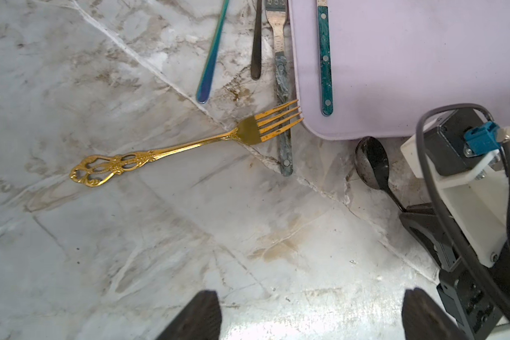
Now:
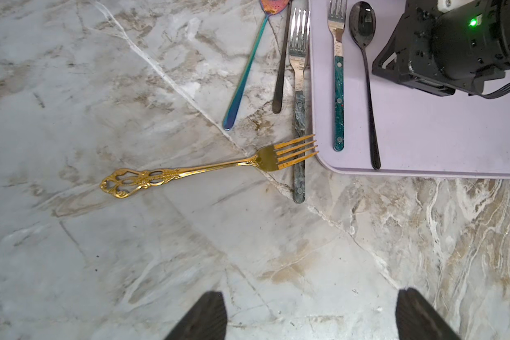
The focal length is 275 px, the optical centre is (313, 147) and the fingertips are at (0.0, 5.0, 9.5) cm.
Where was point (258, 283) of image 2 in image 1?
[248, 262]
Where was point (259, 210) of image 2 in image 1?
[244, 187]
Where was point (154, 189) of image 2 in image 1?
[128, 174]
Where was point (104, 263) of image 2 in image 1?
[86, 255]
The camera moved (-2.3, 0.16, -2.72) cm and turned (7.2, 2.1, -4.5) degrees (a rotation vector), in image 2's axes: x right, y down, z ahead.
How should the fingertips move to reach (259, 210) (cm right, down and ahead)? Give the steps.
Same point in image 1: (244, 187)
Lens distortion: small
Corrected for the turn = (244, 187) rotated by (-7.2, -2.1, 4.5) degrees = (227, 217)
Shift in x = 227 - 259 = -32 px
Pixels from centre = 227 - 313 = -86 px
Depth = (focal length * move right - pixels from centre * move ahead) / shift = (275 * (-2.3) - (-86) * (-2.72)) / (-32) = (-632.5 - 233.92) / (-32) = -866.42 / (-32) = 27.1 cm
Right of the camera ≈ -5.3 cm
Down from the camera ≈ 5.8 cm
From the fingertips = (right, down, depth) - fingertips = (-5.3, 5.8, 27.1) - (0.0, 5.0, 9.5) = (-5.3, 0.8, 17.6) cm
Would the fingertips close on that exact spot? no
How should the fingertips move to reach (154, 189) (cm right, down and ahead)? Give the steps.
Same point in image 1: (128, 174)
Lens distortion: small
Corrected for the turn = (128, 174) rotated by (-7.2, -2.1, 4.5) degrees = (107, 195)
Shift in x = 107 - 154 = -47 px
Pixels from centre = 107 - 313 = -206 px
Depth = (focal length * move right - pixels from centre * move ahead) / shift = (275 * (-2.3) - (-206) * (-2.72)) / (-47) = (-632.5 - 560.32) / (-47) = -1192.82 / (-47) = 25.4 cm
Right of the camera ≈ -14.8 cm
Down from the camera ≈ 3.6 cm
From the fingertips = (right, down, depth) - fingertips = (-14.8, 3.6, 25.4) - (0.0, 5.0, 9.5) = (-14.8, -1.4, 15.9) cm
Would the fingertips close on that exact spot? no
